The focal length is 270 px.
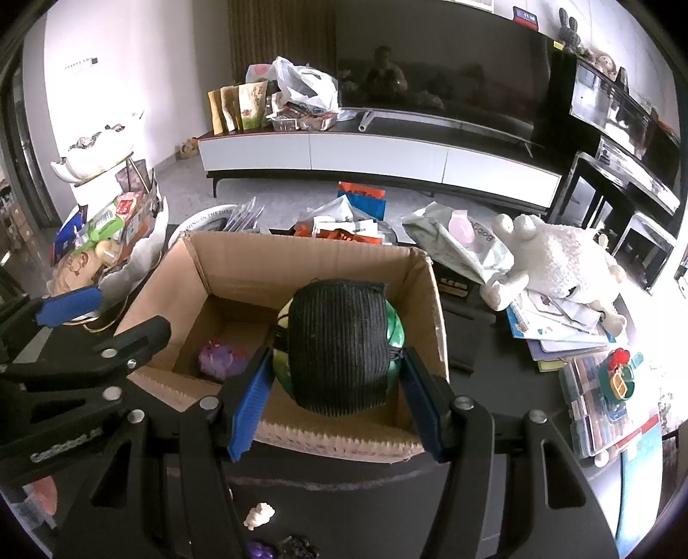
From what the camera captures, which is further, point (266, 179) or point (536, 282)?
point (266, 179)

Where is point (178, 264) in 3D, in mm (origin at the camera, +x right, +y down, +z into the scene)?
(-154, -16, 222)

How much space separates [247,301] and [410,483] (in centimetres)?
25.4

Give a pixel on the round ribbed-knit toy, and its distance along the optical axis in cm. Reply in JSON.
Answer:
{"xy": [340, 344], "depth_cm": 9.1}

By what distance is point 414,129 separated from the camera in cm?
114.4

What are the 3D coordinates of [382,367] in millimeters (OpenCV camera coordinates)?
(16, 32, 93)

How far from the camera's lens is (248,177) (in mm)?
1314

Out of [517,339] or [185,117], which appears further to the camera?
[185,117]

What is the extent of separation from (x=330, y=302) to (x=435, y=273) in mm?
293

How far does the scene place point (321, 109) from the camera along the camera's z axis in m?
1.10

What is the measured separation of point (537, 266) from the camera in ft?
0.98

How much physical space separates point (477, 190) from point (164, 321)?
1330mm

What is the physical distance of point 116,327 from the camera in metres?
0.32

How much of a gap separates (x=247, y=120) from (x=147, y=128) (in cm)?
146.2

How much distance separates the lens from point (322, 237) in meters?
0.27

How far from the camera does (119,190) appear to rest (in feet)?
4.93

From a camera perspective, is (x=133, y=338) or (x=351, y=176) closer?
(x=133, y=338)

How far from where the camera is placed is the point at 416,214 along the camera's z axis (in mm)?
348
